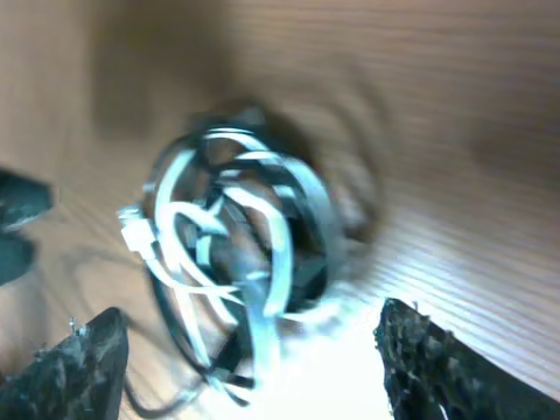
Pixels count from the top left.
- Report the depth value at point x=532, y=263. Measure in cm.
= 14.6
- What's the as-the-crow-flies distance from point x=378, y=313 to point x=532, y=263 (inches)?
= 2.4
